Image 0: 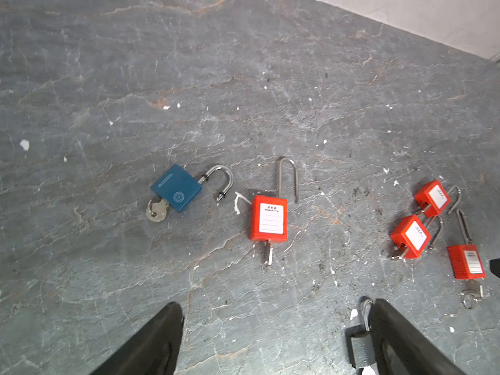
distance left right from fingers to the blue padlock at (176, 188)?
left by 10.1cm
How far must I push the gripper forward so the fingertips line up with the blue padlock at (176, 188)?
around 14.6cm
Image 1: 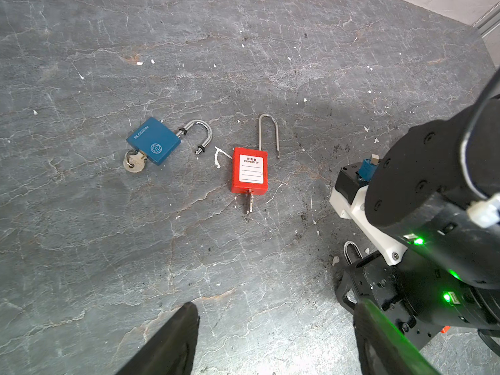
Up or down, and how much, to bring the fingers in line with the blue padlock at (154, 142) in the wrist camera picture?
up by 2.5cm
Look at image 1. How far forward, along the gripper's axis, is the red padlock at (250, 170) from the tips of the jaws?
around 17.0cm
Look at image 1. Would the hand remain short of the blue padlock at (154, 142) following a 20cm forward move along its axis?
nope
